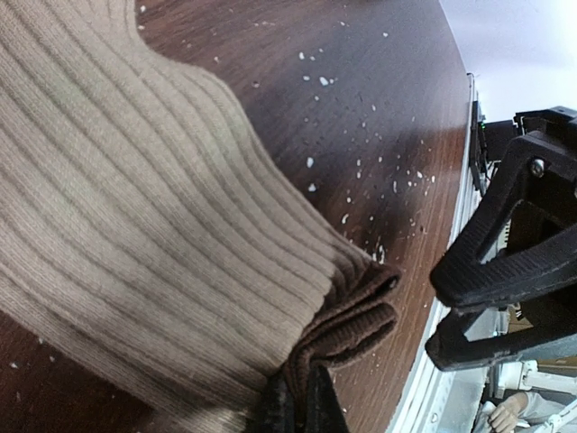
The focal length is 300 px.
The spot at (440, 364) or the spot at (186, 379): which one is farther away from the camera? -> The spot at (440, 364)
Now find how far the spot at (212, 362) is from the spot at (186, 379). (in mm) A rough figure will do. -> Roughly 8 mm
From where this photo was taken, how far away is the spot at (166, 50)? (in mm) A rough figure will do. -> Roughly 69 mm
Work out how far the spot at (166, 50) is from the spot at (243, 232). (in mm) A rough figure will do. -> Roughly 56 mm
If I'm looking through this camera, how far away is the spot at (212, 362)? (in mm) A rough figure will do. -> Roughly 71 mm
